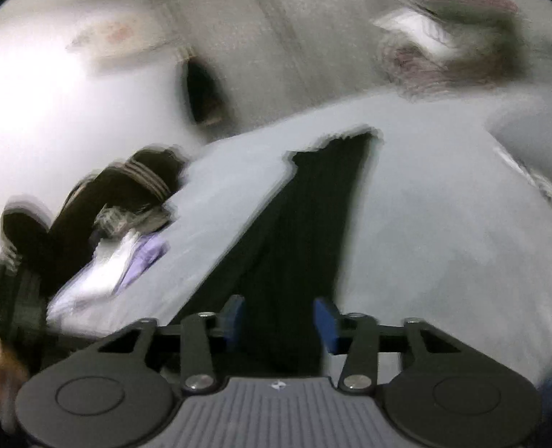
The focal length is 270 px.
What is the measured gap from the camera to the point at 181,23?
7.531 feet

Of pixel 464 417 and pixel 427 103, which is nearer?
pixel 464 417

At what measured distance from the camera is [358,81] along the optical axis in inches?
84.91

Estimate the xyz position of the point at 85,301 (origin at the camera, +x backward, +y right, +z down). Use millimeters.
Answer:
(-450, -409, 159)

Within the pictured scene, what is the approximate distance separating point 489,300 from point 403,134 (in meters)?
0.489

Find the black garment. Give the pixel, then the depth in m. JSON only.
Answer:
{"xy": [312, 213], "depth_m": 0.385}

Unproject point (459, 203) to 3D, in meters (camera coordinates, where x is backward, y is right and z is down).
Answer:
(-0.260, 0.213, -0.026)

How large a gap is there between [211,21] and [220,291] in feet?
9.920

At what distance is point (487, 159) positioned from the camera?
0.306m

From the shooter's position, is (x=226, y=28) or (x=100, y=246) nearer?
(x=100, y=246)

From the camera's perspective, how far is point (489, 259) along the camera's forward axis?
179mm

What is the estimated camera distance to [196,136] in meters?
2.775

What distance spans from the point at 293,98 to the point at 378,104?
5.576 ft

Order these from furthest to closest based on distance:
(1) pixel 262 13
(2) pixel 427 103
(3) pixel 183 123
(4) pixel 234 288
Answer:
(3) pixel 183 123 → (1) pixel 262 13 → (2) pixel 427 103 → (4) pixel 234 288

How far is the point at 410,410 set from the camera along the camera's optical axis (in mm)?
40

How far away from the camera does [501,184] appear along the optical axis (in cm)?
24.8

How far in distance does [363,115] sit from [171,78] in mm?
2458

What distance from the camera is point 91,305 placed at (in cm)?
43.9
